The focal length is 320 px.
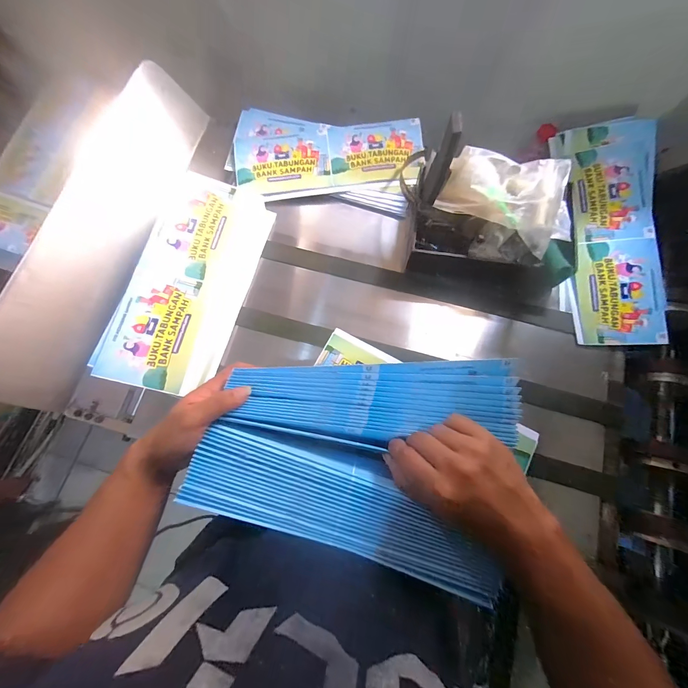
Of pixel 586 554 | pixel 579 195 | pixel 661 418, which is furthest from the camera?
pixel 579 195

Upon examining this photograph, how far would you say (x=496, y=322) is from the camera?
1.635ft

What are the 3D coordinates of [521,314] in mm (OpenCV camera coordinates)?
(266, -44, 487)

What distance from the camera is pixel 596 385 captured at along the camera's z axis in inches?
17.79

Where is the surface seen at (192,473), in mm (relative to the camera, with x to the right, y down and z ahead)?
(-149, 127, 320)

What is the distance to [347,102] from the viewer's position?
2.256ft

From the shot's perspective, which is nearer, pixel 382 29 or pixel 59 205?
pixel 59 205

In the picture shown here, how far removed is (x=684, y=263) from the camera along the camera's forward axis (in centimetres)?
46.7

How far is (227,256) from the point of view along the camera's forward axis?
472 millimetres

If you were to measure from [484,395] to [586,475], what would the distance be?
0.222 metres

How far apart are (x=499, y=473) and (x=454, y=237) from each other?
0.323 metres

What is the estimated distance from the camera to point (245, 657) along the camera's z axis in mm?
187

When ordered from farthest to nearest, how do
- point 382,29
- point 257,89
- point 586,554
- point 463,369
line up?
point 257,89, point 382,29, point 586,554, point 463,369

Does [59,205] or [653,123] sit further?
[653,123]

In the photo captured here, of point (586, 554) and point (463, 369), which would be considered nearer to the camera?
point (463, 369)

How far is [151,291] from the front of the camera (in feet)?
1.431

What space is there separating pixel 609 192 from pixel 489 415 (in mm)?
423

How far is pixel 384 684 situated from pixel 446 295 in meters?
0.438

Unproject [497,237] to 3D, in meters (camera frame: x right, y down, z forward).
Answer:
(0.209, -0.145, 0.443)

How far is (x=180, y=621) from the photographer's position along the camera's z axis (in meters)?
0.200

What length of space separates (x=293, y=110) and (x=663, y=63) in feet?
2.148

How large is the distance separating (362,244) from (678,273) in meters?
0.462

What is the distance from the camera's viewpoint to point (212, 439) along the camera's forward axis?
1.072ft
